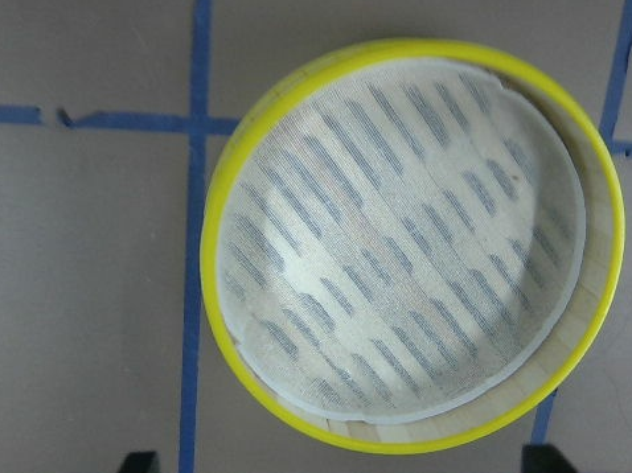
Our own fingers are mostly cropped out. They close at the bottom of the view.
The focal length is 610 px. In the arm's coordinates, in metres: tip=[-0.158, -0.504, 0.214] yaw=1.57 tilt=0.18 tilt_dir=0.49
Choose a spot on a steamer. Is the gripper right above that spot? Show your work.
Steamer: at (213, 253)
Going straight down, the gripper lands at: (284, 259)
Error right in the picture: about -0.037 m
Error up in the picture: about 0.017 m
Picture right, in the arm's axes = (cos(yaw), sin(yaw)) = (cos(1.57), sin(1.57)) = (0.001, 1.000)
Picture up, in the arm's axes = (-sin(yaw), cos(yaw)) = (-1.000, 0.001)
Move = error right * picture right + error up * picture up = -0.037 * (0.001, 1.000) + 0.017 * (-1.000, 0.001) = (-0.017, -0.037) m
Goal = tip + move = (-0.158, -0.504) + (-0.017, -0.037) = (-0.175, -0.541) m
Length of the move = sqrt((-0.017)^2 + (-0.037)^2) = 0.041 m
Lined up (within 0.02 m)? 0.041 >= 0.02, so no
